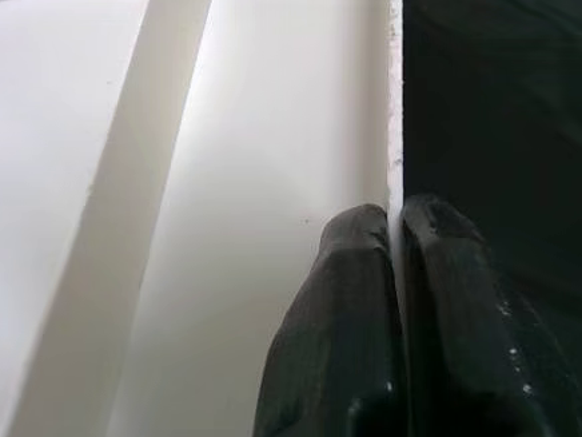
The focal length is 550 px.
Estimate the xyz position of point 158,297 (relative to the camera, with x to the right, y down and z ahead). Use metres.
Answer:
(-0.035, 0.021, 0.150)

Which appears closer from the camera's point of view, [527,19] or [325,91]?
[325,91]

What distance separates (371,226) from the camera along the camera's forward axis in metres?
0.084

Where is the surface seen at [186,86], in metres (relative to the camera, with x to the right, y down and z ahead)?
(-0.035, -0.045, 0.186)

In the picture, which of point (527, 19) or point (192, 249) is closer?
point (192, 249)

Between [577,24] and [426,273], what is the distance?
0.214 metres

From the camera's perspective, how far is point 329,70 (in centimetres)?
18.2

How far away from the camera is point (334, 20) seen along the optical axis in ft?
0.638

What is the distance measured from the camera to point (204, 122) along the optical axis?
0.180 m

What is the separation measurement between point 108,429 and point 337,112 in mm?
107

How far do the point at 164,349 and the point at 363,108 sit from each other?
3.55 inches

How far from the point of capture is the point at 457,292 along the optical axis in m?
0.063

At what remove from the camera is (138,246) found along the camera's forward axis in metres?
0.153

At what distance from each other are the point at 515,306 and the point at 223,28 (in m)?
0.168

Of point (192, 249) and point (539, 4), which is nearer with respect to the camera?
point (192, 249)

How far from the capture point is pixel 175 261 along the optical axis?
156 millimetres

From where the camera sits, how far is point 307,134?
16.9cm

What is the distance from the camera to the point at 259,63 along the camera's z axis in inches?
7.48

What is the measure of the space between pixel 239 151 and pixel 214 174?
1.1cm

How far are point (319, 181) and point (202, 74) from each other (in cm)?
6.4

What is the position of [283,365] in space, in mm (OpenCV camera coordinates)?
(-1, 17, 65)
